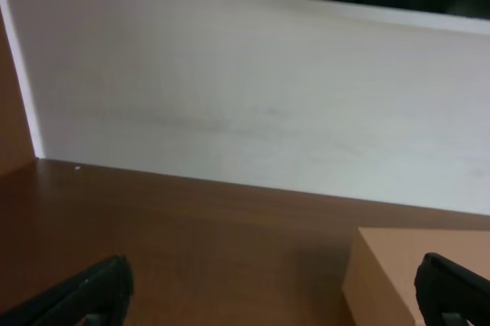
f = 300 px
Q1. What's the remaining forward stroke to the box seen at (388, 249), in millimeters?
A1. Around 182 mm.

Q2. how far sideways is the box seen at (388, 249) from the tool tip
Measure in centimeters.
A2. 12.2 cm right.

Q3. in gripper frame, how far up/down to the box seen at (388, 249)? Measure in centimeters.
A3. 15.9 cm down.

